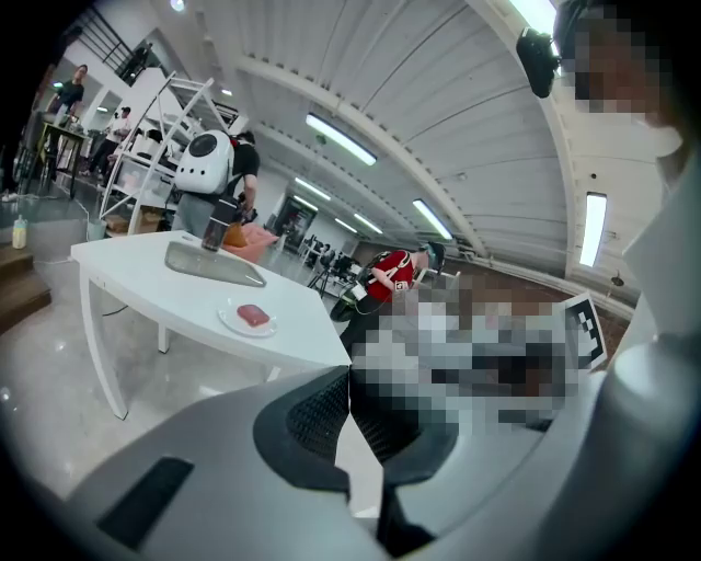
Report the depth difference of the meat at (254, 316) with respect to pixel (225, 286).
-0.07 m
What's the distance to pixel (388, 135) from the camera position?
1.87 m
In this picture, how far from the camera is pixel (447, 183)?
2.24 m
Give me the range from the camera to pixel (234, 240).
1.44 m
